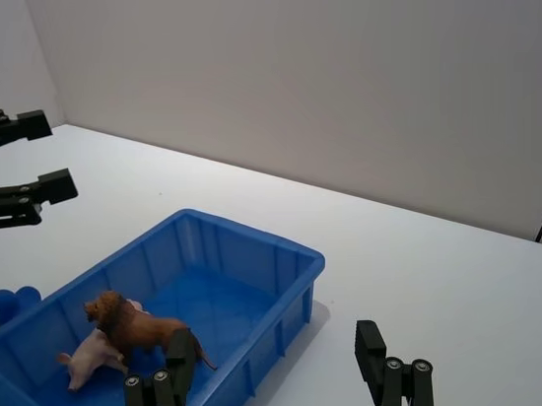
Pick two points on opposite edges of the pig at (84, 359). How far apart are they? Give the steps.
True size: about 4.0 cm
Edges: (67, 366), (115, 349)
Size in the image = sqrt((115 - 67)^2 + (366 - 349)^2) = 51 px
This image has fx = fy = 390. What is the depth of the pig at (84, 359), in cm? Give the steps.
Depth = focal length * true size / size in the image = 390 * 4.0 / 51 = 30.6 cm
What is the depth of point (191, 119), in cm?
67.5
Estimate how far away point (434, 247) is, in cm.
46.5
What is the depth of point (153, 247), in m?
0.394
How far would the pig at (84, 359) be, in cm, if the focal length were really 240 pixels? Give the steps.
Depth = focal length * true size / size in the image = 240 * 4.0 / 51 = 18.8 cm
